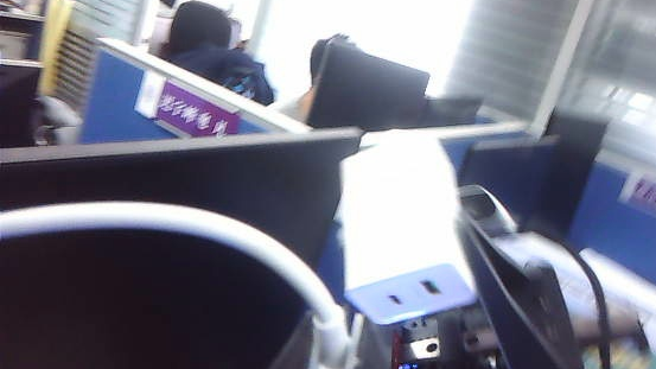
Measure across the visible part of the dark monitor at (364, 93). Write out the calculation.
True size ≈ 27.9 cm
Endpoints: (317, 82), (421, 108)
Size in the image = √((421 − 317)² + (108 − 82)²) = 107 px
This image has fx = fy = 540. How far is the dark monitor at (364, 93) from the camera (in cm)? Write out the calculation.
Distance from the camera = focal length × true size ÷ size in the image = 540 × 27.9 ÷ 107 = 140.8 cm
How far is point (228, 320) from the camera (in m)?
0.511
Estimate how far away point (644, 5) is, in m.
1.752
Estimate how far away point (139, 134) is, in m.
1.042
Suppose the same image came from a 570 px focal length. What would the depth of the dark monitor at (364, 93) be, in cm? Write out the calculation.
Distance from the camera = focal length × true size ÷ size in the image = 570 × 27.9 ÷ 107 = 148.6 cm
